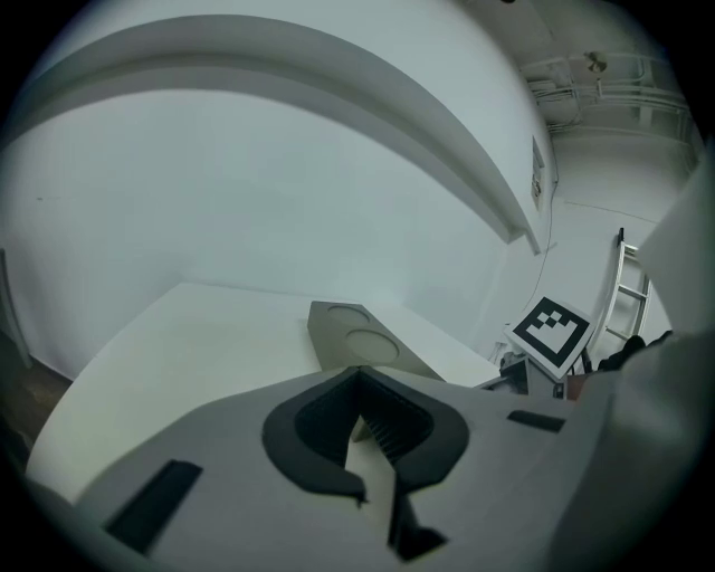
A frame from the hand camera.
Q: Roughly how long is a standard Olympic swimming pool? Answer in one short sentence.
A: A standard Olympic swimming pool is 50 metres long.
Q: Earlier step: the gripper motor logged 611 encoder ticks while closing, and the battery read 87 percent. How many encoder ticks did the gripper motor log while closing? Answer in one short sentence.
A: The gripper motor logged 611 encoder ticks while closing.
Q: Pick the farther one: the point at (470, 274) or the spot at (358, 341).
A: point at (470, 274)
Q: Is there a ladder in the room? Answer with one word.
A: Yes
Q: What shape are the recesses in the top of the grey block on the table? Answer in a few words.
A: Round, like circles.
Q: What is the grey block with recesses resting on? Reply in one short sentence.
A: It is resting on a plain white table.
